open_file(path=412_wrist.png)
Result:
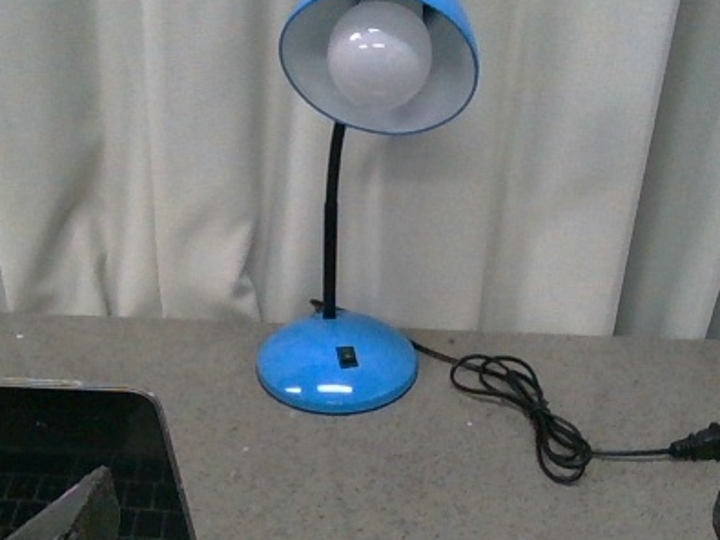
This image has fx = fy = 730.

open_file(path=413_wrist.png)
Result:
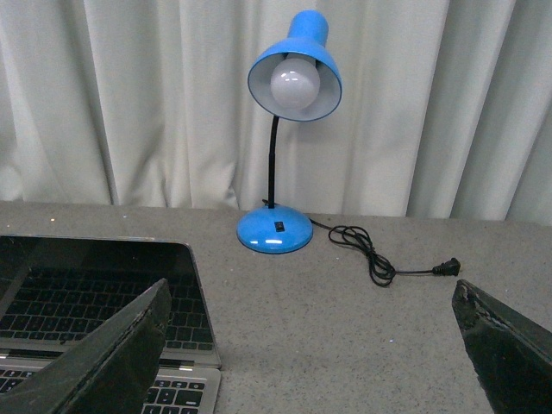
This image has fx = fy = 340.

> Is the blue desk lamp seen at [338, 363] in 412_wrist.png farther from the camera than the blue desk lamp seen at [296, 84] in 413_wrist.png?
yes
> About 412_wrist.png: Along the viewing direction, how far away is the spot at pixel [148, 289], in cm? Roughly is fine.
71
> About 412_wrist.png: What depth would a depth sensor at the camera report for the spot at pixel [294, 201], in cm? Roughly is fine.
65
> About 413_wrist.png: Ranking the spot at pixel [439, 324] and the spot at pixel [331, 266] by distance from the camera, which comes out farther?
spot at pixel [331, 266]
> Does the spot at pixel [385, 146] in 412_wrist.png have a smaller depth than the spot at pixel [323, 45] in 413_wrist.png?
no
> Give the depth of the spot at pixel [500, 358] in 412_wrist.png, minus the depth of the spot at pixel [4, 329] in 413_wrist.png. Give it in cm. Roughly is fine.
27
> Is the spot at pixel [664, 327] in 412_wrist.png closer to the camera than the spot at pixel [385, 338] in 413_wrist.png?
no
